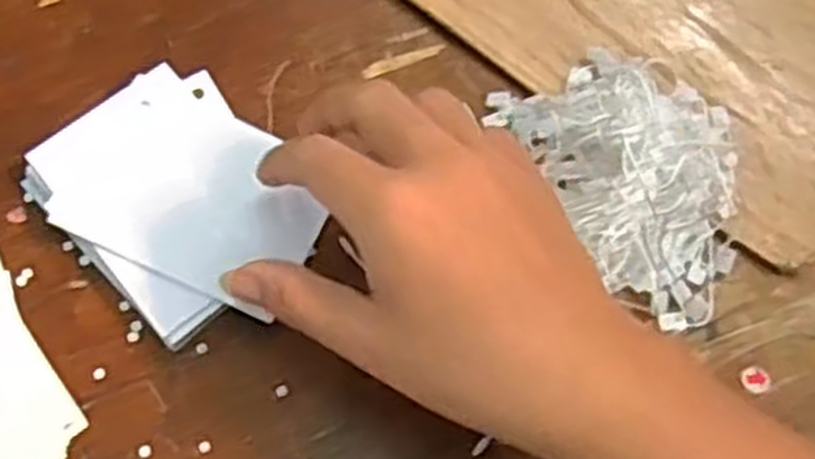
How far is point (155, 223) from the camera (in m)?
0.401
